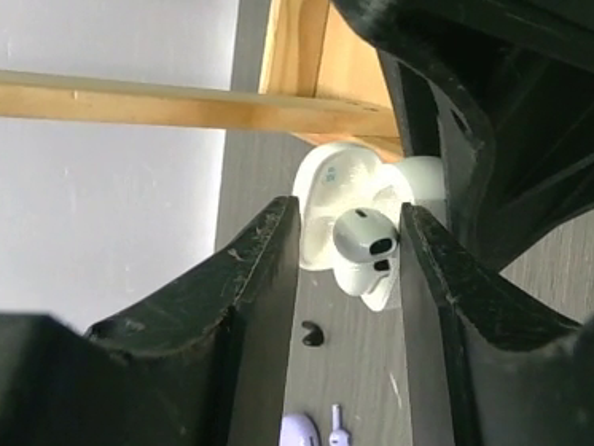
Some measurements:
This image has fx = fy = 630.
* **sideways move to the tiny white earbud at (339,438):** left 0.010 m
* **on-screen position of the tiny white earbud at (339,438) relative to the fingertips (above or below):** below
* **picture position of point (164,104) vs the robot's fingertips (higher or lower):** higher
